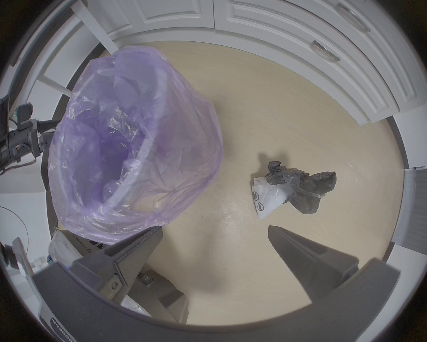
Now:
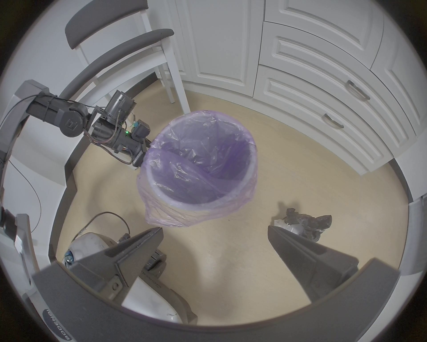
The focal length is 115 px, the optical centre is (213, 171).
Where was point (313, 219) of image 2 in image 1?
[307, 176]
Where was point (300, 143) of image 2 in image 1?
[284, 78]
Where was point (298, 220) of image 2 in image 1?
[285, 179]
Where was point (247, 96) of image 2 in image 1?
[207, 28]
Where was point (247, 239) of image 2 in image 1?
[221, 204]
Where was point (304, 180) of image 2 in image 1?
[292, 124]
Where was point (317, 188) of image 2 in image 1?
[310, 134]
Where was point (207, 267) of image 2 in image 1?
[182, 241]
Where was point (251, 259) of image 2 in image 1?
[230, 228]
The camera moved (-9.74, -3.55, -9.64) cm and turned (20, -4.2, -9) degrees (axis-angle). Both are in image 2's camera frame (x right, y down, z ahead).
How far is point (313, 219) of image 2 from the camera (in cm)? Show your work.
Same point in image 1: (307, 176)
Lens distortion: too large to triangulate
Estimated depth ≈ 25.1 cm
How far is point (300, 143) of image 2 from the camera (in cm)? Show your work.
Same point in image 1: (284, 78)
Lens distortion: too large to triangulate
Estimated depth ≈ 49.0 cm
